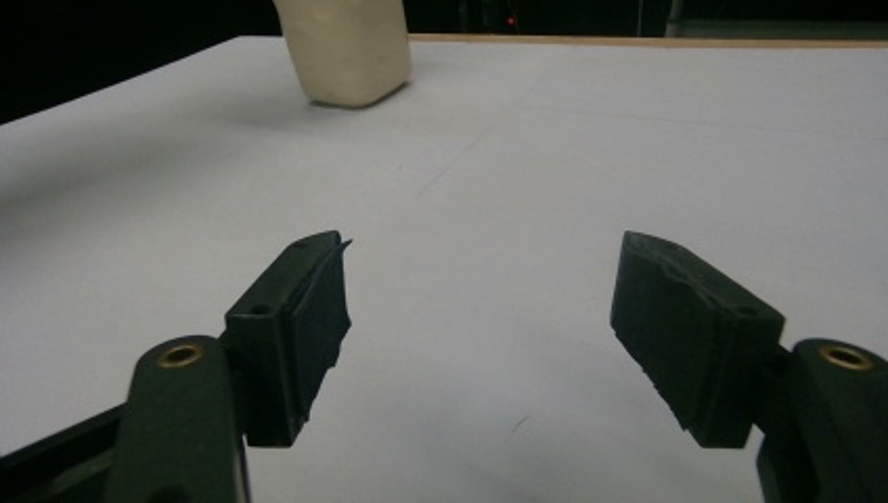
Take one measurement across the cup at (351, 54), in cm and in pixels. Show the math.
Real size: about 9.7 cm
Edges: (290, 54), (409, 54)
Size in pixels = 409 - 290 = 119 px
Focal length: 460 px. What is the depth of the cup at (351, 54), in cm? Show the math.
Distance = focal length * real size / size in pixels = 460 * 9.7 / 119 = 37.5 cm
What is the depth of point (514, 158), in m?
0.278
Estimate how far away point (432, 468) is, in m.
0.138
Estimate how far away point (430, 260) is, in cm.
21.3
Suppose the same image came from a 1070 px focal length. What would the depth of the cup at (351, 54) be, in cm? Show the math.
Distance = focal length * real size / size in pixels = 1070 * 9.7 / 119 = 87.2 cm
